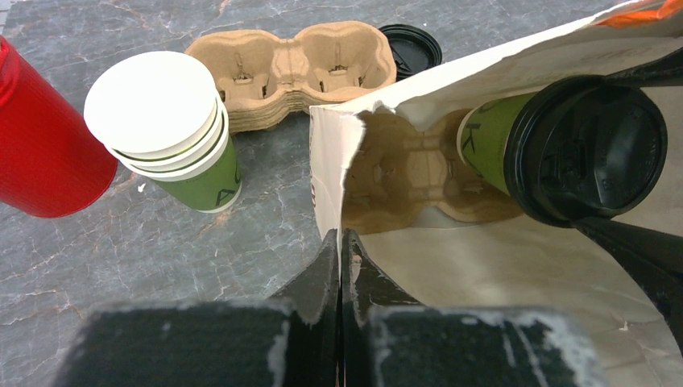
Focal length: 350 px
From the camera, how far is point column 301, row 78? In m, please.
about 0.335 m
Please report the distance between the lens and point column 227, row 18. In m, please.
about 0.477 m
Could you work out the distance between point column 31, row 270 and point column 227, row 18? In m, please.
about 0.373 m
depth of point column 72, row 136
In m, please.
about 0.314 m
